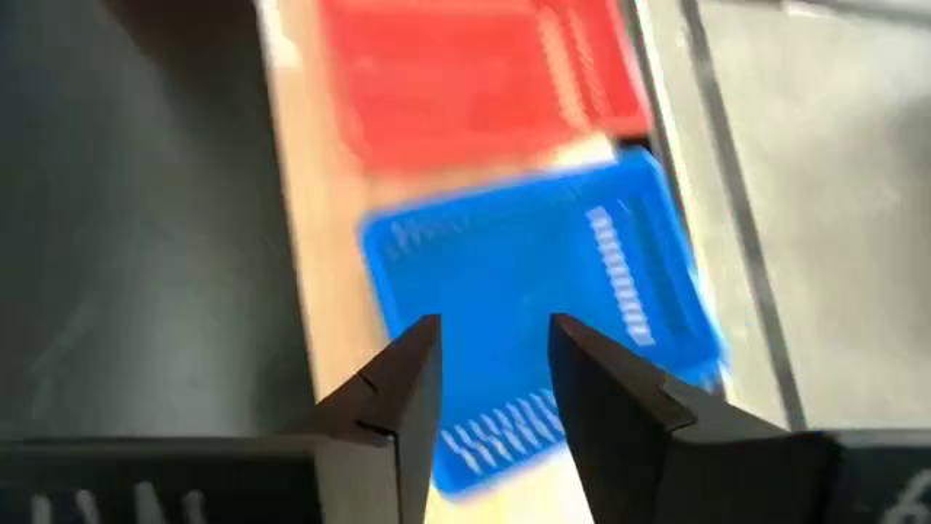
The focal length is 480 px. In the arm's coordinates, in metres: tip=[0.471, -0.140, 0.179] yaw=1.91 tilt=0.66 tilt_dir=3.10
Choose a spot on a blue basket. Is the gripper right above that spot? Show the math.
Blue basket: pixel (557, 245)
Spot straight below the gripper: (392, 365)
Error right in the picture: about 0.085 m
Error up in the picture: about 0.067 m
Picture right, in the arm's axes = (cos(yaw), sin(yaw)) = (cos(1.91), sin(1.91)) = (-0.333, 0.943)
Picture up, in the arm's axes = (-sin(yaw), cos(yaw)) = (-0.943, -0.333)
Move = error right * picture right + error up * picture up = 0.085 * (-0.333, 0.943) + 0.067 * (-0.943, -0.333) = (-0.091, 0.058) m
Goal = tip + move = (0.471, -0.140) + (-0.091, 0.058) = (0.380, -0.082) m
Distance to move = sqrt((-0.091)^2 + 0.058^2) = 0.108 m
Lined up (within 0.02 m)? 0.108 >= 0.02, so no
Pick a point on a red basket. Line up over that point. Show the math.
Red basket: pixel (476, 79)
Spot straight below the gripper: (392, 365)
Error right in the picture: about 0.034 m
Error up in the picture: about 0.164 m
Picture right, in the arm's axes = (cos(yaw), sin(yaw)) = (cos(1.91), sin(1.91)) = (-0.333, 0.943)
Picture up, in the arm's axes = (-sin(yaw), cos(yaw)) = (-0.943, -0.333)
Move = error right * picture right + error up * picture up = 0.034 * (-0.333, 0.943) + 0.164 * (-0.943, -0.333) = (-0.166, -0.023) m
Goal = tip + move = (0.471, -0.140) + (-0.166, -0.023) = (0.305, -0.163) m
Distance to move = sqrt((-0.166)^2 + (-0.023)^2) = 0.168 m
Already lined up (within 0.02 m)? 0.168 >= 0.02, so no
